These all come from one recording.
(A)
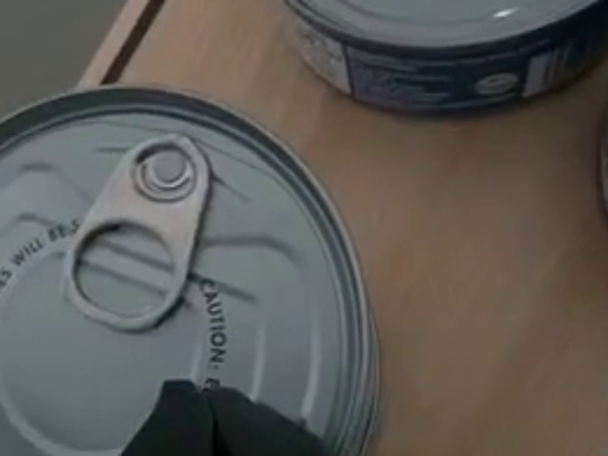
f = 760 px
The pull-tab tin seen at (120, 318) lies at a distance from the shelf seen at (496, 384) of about 8.4 cm.
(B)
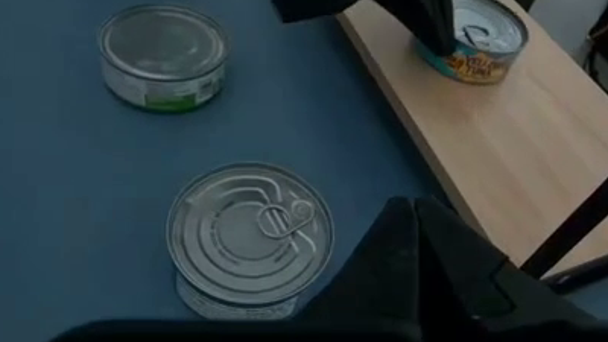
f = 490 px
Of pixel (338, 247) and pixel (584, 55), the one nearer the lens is pixel (338, 247).
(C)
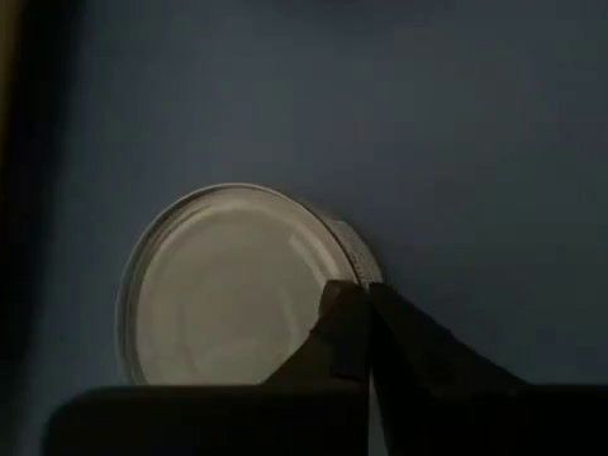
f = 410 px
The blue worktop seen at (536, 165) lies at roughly 11.5 cm from the camera.
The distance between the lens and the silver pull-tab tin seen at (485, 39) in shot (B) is 34.8 cm.
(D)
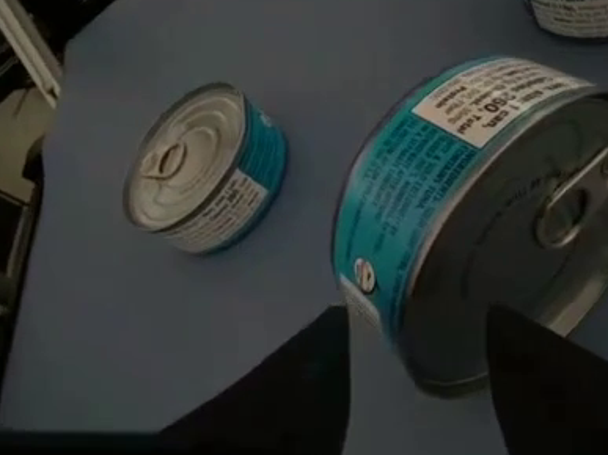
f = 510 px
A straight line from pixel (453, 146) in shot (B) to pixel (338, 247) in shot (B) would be 9.8 cm long.
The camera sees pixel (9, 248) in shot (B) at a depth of 27.1 cm.
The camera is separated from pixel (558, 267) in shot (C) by 11.2 cm.
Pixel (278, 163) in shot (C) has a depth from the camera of 15.7 cm.
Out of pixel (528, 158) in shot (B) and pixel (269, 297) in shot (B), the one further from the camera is pixel (528, 158) in shot (B).
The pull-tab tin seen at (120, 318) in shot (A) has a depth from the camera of 11.6 cm.
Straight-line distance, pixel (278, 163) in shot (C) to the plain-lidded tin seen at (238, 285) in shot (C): 5.4 cm.
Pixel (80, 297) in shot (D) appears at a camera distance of 32.3 cm.
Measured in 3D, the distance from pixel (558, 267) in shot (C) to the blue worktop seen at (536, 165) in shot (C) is 3.0 cm.
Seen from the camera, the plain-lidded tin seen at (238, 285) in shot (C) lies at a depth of 12.4 cm.
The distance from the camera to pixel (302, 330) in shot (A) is 12.1 cm.
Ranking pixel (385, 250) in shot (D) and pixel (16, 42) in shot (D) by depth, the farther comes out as pixel (16, 42) in shot (D).
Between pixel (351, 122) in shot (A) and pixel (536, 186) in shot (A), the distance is 4.3 cm.
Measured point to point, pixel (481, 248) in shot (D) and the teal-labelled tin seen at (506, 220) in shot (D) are 0.8 cm apart.
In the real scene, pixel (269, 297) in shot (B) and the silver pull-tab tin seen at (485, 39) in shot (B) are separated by 24.2 cm, point to point.
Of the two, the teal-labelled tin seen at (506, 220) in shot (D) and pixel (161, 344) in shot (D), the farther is pixel (161, 344) in shot (D).
